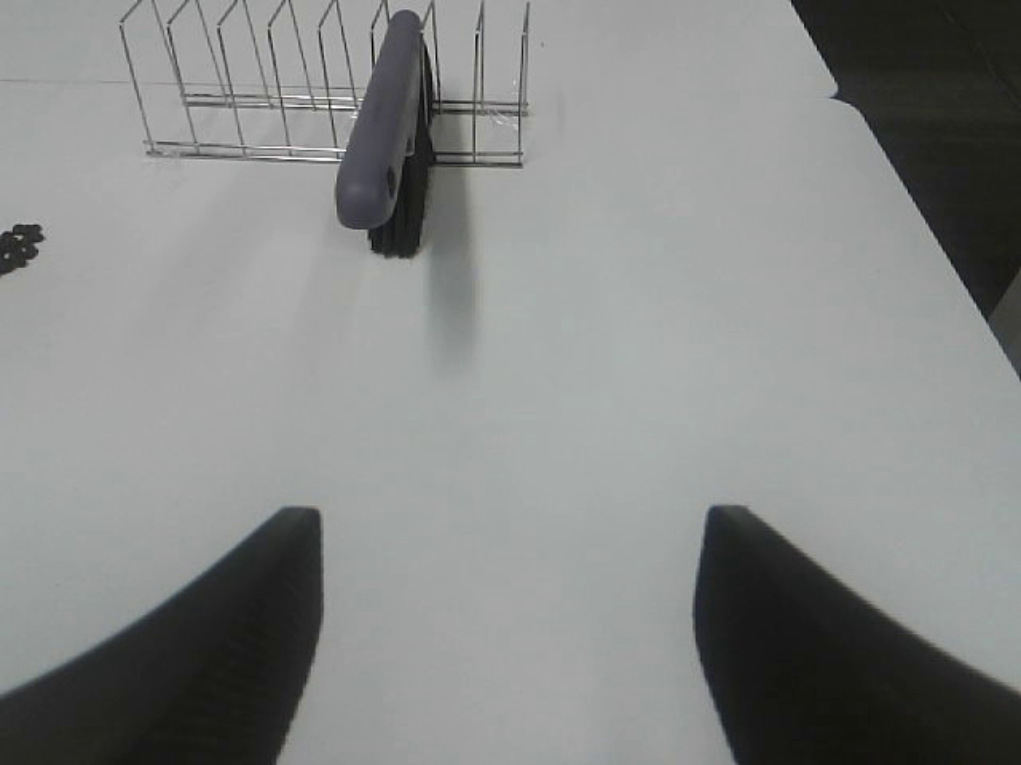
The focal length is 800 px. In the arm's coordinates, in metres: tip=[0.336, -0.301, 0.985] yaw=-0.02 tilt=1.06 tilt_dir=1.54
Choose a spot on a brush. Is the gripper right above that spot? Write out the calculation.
Brush: at (391, 129)
Going straight down, the gripper lands: below the image
Gap right in the image: about -0.055 m
Gap up in the image: about 0.322 m
Image right, in the arm's axes = (cos(yaw), sin(yaw)) = (cos(-0.02), sin(-0.02)) = (1.000, -0.020)
Image up, in the arm's axes = (-sin(yaw), cos(yaw)) = (0.020, 1.000)
Move = gap right * image right + gap up * image up = -0.055 * (1.000, -0.020) + 0.322 * (0.020, 1.000) = (-0.049, 0.323) m
Target = tip + move = (0.336, -0.301) + (-0.049, 0.323) = (0.287, 0.022) m
Distance to move = sqrt((-0.049)^2 + 0.323^2) = 0.327 m
Lined up (within 0.02 m)? 0.327 >= 0.02, so no
